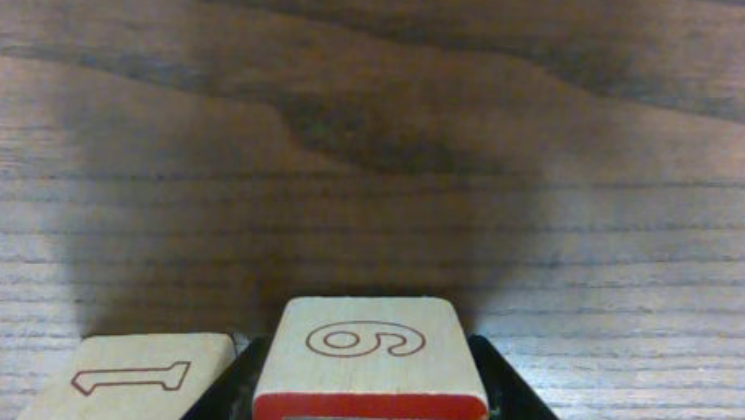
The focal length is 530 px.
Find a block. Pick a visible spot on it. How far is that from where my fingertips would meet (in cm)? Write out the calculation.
Where the fingertips would meet: pixel (354, 369), depth ≈ 9.5 cm
Block: pixel (368, 409), depth ≈ 6.9 cm
Ahead = object depth - fingertip depth = 6.9 - 9.5 = -2.6 cm
Right of the fingertips ≈ 0.2 cm
Down from the fingertips ≈ -0.4 cm
Straight-line distance = sqrt(ahead^2 + right^2 + down^2) = sqrt((-2.6)^2 + 0.2^2 + (-0.4)^2) = 2.6 cm
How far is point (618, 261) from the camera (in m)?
0.096
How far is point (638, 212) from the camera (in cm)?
9.4
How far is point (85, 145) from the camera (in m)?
0.089
